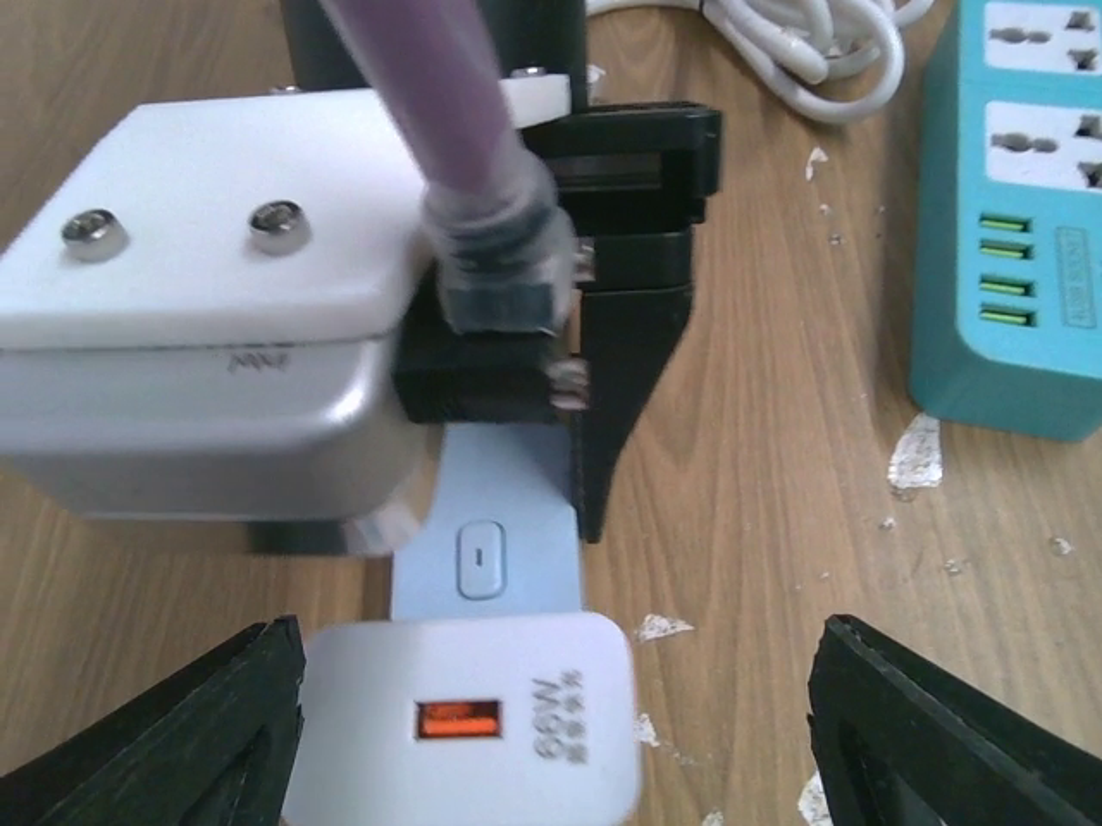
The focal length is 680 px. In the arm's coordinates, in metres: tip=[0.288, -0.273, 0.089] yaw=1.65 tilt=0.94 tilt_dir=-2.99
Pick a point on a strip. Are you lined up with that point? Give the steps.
Strip: pixel (482, 558)
Going straight down, the gripper lands at: (589, 711)
Gap right in the picture ~ -0.021 m
Gap up in the picture ~ 0.031 m
Picture right, in the arm's axes = (cos(yaw), sin(yaw)) = (cos(1.65), sin(1.65)) = (-0.079, 0.997)
Picture up, in the arm's axes = (-sin(yaw), cos(yaw)) = (-0.997, -0.079)
Move = gap right * picture right + gap up * picture up = -0.021 * (-0.079, 0.997) + 0.031 * (-0.997, -0.079) = (-0.029, -0.023) m
Target = tip + move = (0.288, -0.273) + (-0.029, -0.023) = (0.259, -0.296) m
Length of the move = sqrt((-0.029)**2 + (-0.023)**2) = 0.037 m
Lined up (within 0.02 m)? 0.037 >= 0.02, so no
